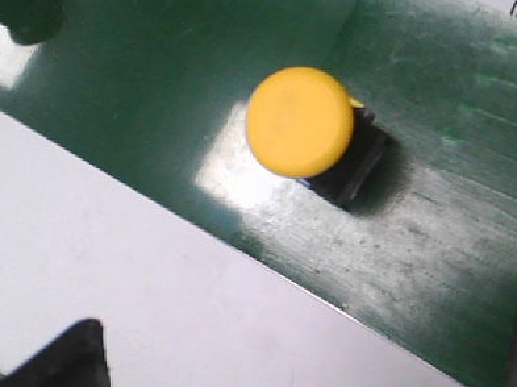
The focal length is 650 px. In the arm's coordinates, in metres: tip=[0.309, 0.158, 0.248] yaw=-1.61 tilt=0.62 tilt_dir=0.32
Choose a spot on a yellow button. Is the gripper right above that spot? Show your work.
Yellow button: at (300, 117)
Going straight down, the gripper lands at: (416, 342)
Offset right in the image ≈ -0.024 m
Offset up in the image ≈ 0.073 m
Image right, in the arm's axes = (cos(yaw), sin(yaw)) = (cos(-1.61), sin(-1.61)) = (-0.039, -0.999)
Image up, in the arm's axes = (-sin(yaw), cos(yaw)) = (0.999, -0.039)
Move = offset right × image right + offset up × image up = -0.024 × (-0.039, -0.999) + 0.073 × (0.999, -0.039) = (0.074, 0.021) m
New position = tip + move = (0.309, 0.158) + (0.074, 0.021) = (0.383, 0.179) m
Distance to move = √(0.074² + 0.021²) = 0.077 m
Lined up (within 0.02 m)? 0.077 ≥ 0.02, so no
